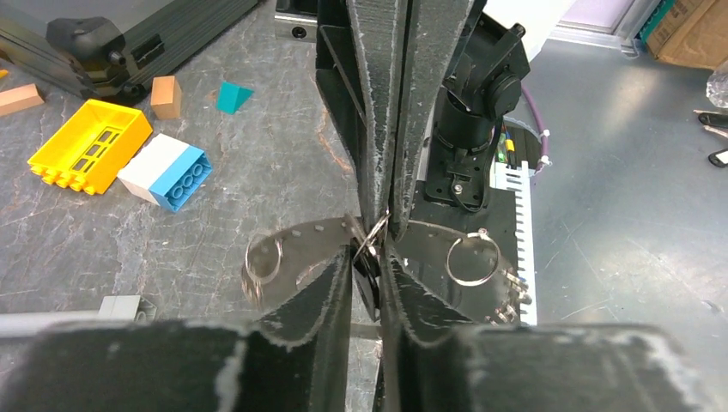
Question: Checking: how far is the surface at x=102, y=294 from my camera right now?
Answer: 33.0 cm

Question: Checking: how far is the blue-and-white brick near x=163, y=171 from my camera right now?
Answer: 36.8 cm

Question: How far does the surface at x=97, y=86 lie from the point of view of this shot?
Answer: 40.6 cm

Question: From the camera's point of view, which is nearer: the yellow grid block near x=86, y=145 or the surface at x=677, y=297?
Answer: The surface at x=677, y=297

